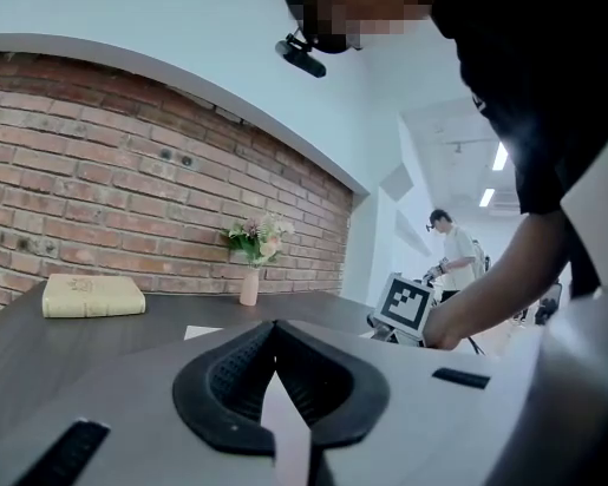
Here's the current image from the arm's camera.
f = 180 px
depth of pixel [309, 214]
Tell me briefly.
Roughly 37.1 in from the viewpoint.

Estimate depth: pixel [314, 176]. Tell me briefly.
The depth is 37.3 in.

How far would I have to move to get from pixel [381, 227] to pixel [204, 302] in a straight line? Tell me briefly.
Approximately 44.8 in.

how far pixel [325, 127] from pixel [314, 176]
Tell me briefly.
About 10.2 in, straight-line.

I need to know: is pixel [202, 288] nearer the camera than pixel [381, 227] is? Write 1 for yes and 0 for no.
1

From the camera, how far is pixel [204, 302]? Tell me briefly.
The depth is 19.3 in.

